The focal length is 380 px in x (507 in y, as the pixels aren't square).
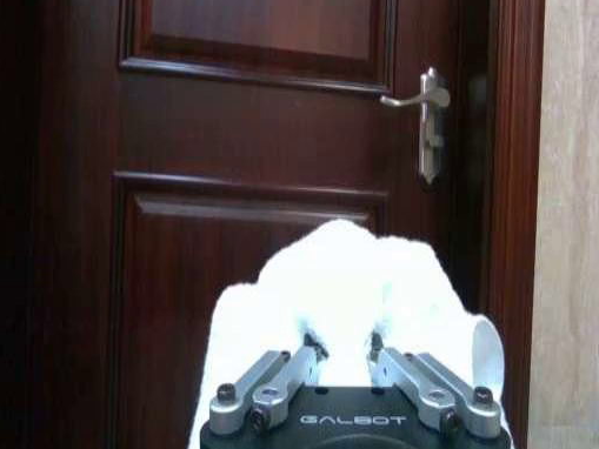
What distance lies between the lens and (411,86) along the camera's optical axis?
65.8 centimetres

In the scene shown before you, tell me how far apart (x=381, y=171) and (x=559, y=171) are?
277 millimetres

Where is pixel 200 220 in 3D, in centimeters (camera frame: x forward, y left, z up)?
(64.0, 16.2, 0.6)

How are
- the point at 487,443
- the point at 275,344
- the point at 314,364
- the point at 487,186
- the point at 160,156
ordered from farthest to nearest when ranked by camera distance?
1. the point at 160,156
2. the point at 487,186
3. the point at 275,344
4. the point at 314,364
5. the point at 487,443

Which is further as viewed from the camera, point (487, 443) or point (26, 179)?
point (26, 179)

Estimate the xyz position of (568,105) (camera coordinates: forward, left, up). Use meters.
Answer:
(0.574, -0.424, 0.141)

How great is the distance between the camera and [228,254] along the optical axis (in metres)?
0.645

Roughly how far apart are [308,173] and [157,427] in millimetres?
401

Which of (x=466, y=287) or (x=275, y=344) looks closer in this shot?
(x=275, y=344)

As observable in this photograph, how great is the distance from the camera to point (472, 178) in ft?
1.990

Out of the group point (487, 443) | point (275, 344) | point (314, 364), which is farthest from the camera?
point (275, 344)

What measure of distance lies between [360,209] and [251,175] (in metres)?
0.191

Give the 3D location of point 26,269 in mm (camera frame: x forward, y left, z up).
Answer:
(605, 414, -51)

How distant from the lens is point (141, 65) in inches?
24.78

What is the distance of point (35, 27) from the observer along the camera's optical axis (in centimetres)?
60.0

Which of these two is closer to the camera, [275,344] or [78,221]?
[275,344]

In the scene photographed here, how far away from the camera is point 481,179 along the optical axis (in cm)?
58.4

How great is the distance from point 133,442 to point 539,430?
646 millimetres

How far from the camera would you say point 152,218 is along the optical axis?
24.95 inches

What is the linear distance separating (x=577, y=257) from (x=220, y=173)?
58.0 cm

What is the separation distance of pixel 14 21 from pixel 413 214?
64.1 centimetres

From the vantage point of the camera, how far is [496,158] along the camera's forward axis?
56.1 centimetres

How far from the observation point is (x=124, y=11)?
627 millimetres
